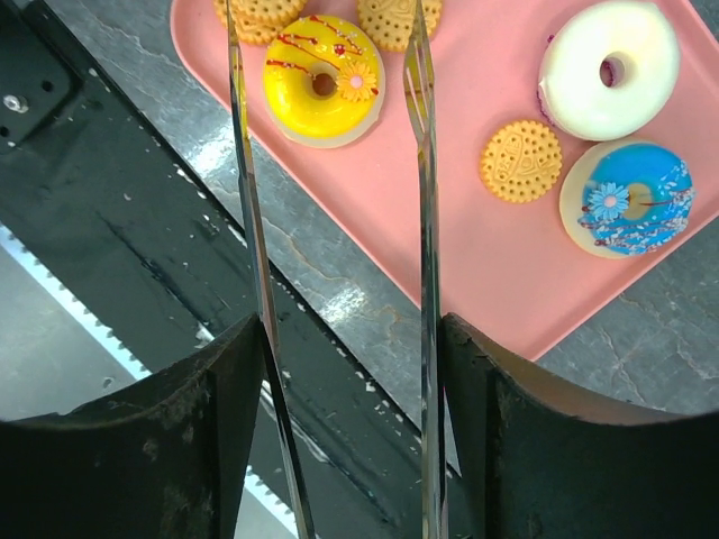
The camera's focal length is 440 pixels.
- estimated depth of pixel [579, 279]: 28.2 cm
- pixel [353, 34] camera range: 22.4 cm
- pixel [481, 485] distance from pixel [579, 279]: 21.7 cm
